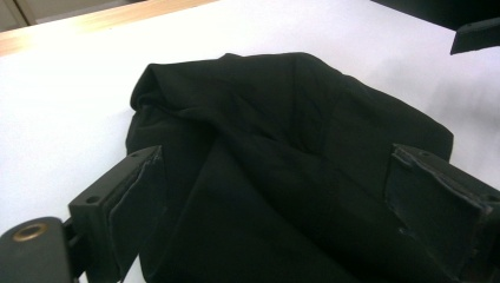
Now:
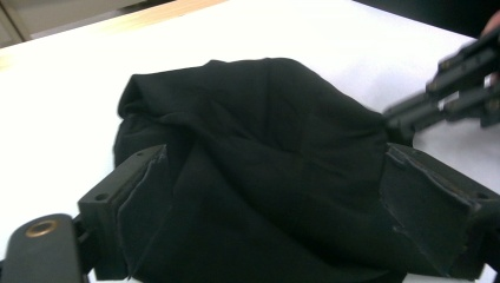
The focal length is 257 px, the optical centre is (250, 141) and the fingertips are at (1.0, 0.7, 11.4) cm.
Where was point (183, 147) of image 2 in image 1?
[203, 144]
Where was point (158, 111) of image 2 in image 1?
[176, 104]
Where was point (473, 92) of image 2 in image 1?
out of view
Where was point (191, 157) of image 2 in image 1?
[212, 155]
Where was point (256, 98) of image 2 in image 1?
[282, 94]
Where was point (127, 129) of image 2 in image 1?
[141, 121]
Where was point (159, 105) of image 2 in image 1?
[178, 98]
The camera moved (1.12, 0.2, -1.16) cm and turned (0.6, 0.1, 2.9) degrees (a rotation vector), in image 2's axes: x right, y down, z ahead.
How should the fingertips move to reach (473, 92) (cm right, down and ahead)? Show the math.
Same point in image 1: out of view, so can't triangulate
Depth by eye: about 18.9 cm
Right of the camera: about 16.6 cm
Down from the camera: about -3.7 cm
Offset = (right, down, depth) - fingertips = (16.6, -3.7, 18.9) - (1.0, 0.7, 11.4) = (15.6, -4.4, 7.5) cm
Between the fingers? no
